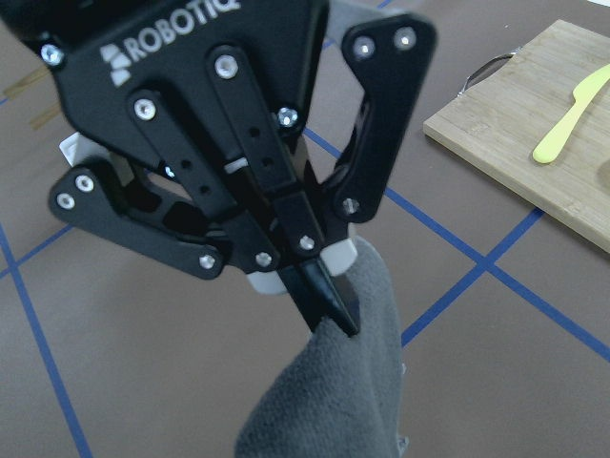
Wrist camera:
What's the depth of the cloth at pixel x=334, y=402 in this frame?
15.6 cm
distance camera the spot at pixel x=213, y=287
47.5 cm
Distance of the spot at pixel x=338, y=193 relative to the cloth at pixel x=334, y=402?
7.4 cm
